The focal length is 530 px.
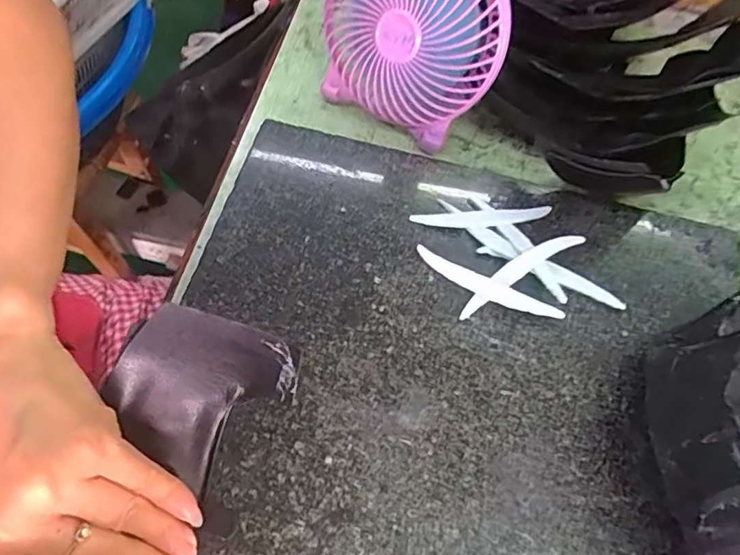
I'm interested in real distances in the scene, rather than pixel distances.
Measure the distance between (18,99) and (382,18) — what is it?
22.4 centimetres

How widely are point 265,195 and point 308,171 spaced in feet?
0.120

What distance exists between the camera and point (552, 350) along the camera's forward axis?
12.46 inches

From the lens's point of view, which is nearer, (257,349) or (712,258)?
(257,349)

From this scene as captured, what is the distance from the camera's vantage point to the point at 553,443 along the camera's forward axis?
292 mm

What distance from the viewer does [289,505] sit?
0.265 m

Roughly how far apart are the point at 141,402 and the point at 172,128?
42.0cm

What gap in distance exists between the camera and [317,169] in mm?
367

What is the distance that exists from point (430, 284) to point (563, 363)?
89 mm

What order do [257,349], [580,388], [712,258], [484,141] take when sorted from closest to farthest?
[257,349]
[580,388]
[712,258]
[484,141]

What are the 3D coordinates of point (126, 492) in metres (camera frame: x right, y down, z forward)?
(-0.102, 0.090, 0.220)

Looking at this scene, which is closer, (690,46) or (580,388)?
(580,388)

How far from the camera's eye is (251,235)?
0.334 meters

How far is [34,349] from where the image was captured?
21.2 cm

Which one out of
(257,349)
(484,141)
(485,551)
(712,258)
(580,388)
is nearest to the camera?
(257,349)

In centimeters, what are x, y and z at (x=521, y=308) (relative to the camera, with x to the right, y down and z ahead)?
(9.0, 1.8, 32.5)

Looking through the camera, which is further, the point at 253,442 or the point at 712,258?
the point at 712,258

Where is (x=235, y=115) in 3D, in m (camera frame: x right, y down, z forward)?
(-0.138, -0.166, 0.541)

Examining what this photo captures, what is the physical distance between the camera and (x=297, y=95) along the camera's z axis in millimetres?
429

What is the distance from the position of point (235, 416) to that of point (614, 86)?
0.372 m

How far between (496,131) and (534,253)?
0.466 ft

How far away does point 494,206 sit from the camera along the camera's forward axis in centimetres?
35.8

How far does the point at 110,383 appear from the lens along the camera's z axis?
0.228 metres
